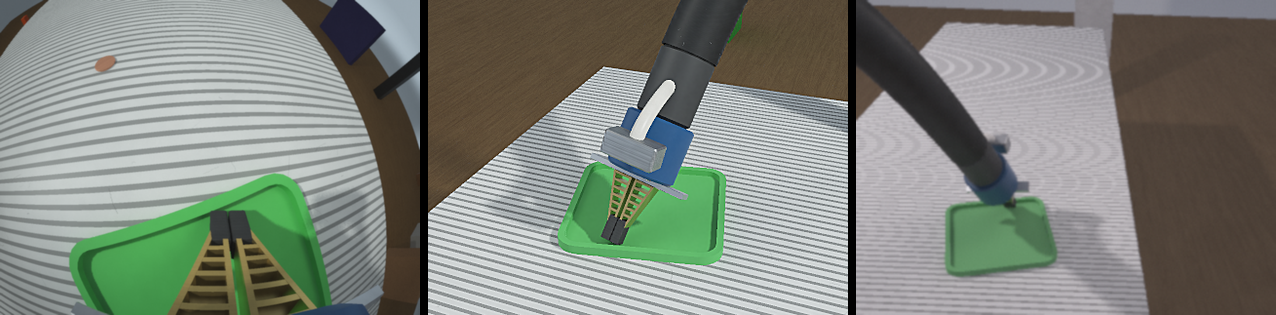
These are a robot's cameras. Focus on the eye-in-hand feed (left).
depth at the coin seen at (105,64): 13 centimetres
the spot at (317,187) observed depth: 13 centimetres
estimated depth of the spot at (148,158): 11 centimetres
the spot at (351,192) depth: 13 centimetres
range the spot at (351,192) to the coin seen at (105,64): 27 centimetres
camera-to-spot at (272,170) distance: 12 centimetres
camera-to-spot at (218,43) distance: 16 centimetres
